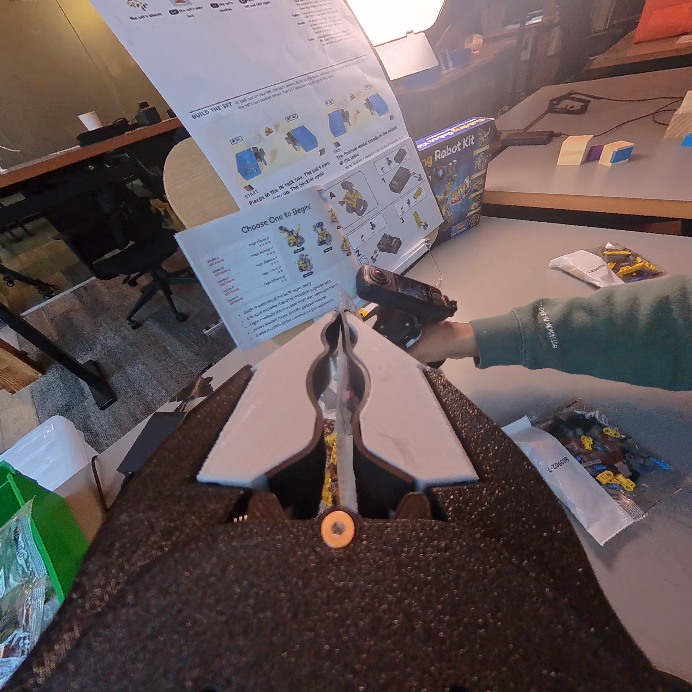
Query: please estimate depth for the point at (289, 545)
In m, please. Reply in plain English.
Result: The point at (289, 545) sits 0.050 m from the camera.
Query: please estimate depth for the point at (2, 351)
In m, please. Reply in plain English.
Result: The point at (2, 351) sits 1.737 m from the camera.
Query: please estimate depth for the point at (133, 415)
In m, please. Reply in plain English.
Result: The point at (133, 415) sits 1.517 m from the camera.
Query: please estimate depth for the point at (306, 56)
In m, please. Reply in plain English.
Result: The point at (306, 56) sits 0.331 m from the camera.
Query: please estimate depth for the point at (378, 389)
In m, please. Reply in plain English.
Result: The point at (378, 389) sits 0.090 m from the camera.
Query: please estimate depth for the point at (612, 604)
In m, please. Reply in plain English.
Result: The point at (612, 604) sits 0.255 m from the camera.
